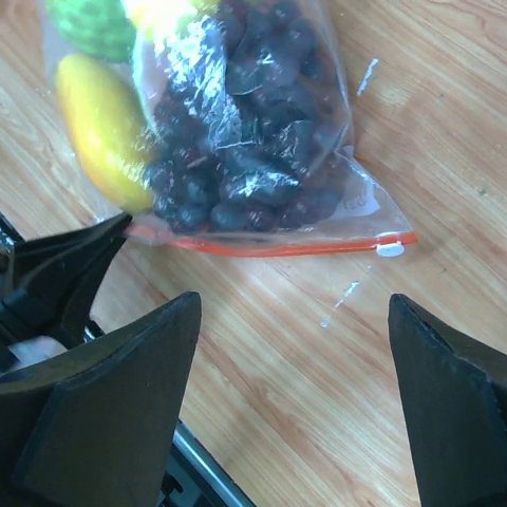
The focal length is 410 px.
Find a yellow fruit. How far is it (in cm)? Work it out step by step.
Pixel: (104, 116)
Opposite edges: (83, 55), (135, 212)
Apparent span = sqrt((135 - 83)**2 + (212 - 55)**2) = 165 px
True span ~ 11.2 cm
Depth = focal length * true span / apparent span = 410 * 11.2 / 165 = 27.8 cm
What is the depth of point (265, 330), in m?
0.306
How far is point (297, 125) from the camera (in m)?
0.234
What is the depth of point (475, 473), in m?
0.074
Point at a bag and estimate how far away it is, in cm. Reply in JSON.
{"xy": [206, 111], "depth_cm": 23.5}
